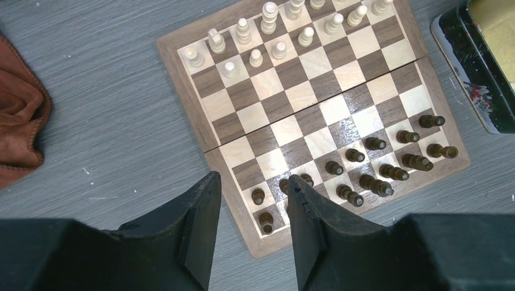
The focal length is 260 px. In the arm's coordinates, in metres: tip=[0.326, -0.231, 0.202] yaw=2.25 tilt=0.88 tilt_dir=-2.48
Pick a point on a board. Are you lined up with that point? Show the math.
Board: at (189, 97)
Where the gripper would land, going straight down: (252, 163)
Offset right in the image ≈ -0.073 m
Offset up in the image ≈ 0.075 m
Image right, in the arm's axes = (cos(yaw), sin(yaw)) = (cos(2.25), sin(2.25)) = (-0.628, 0.778)
Image up, in the arm's axes = (-sin(yaw), cos(yaw)) = (-0.778, -0.628)
Move = offset right · image right + offset up · image up = -0.073 · (-0.628, 0.778) + 0.075 · (-0.778, -0.628) = (-0.013, -0.104) m
Goal = tip + move = (0.326, -0.231) + (-0.013, -0.104) = (0.313, -0.335) m
Distance to move = √((-0.013)² + (-0.104)²) = 0.105 m
Lined up (within 0.02 m)? 0.105 ≥ 0.02, so no
